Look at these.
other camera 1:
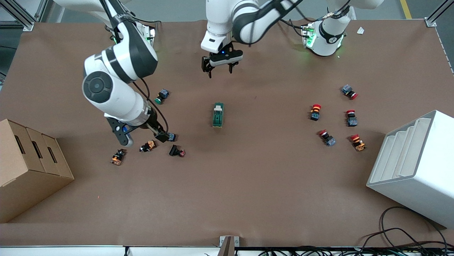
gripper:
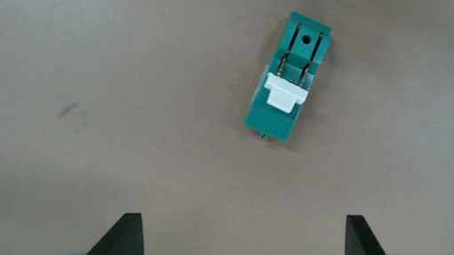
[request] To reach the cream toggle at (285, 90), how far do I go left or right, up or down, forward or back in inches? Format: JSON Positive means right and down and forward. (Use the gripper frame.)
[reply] {"right_in": 1.1, "down_in": -2.4, "forward_in": 5.6}
